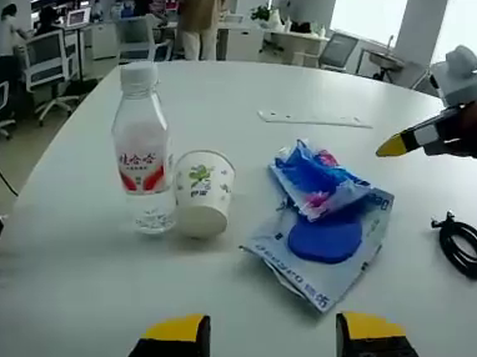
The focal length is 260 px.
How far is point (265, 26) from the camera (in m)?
2.869
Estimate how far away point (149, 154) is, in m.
0.203
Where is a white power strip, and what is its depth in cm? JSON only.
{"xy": [314, 119], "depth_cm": 58.0}
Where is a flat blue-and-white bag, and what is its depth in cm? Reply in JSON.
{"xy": [319, 251], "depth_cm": 27.5}
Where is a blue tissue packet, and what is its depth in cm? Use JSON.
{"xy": [314, 179], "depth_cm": 33.9}
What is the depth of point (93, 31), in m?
3.324
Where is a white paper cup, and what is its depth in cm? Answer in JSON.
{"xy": [204, 194], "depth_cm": 25.0}
